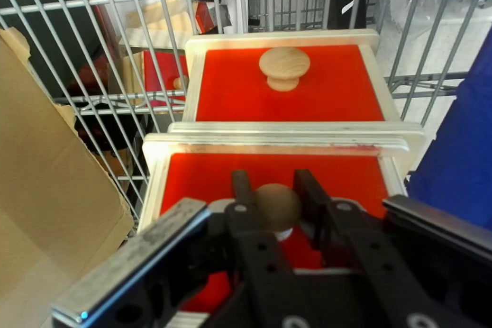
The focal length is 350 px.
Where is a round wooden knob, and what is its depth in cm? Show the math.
Position in the image: (284, 60)
Edge pixels: (267, 76), (308, 56)
Size in the image = √((308 − 267)² + (76 − 56)²) = 46 px
Real size ≈ 3.2 cm
Depth = focal length × real size ÷ size in the image = 350 × 3.2 ÷ 46 = 24.3 cm
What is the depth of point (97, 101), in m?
0.371
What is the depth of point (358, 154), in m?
0.191
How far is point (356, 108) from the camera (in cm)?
21.1
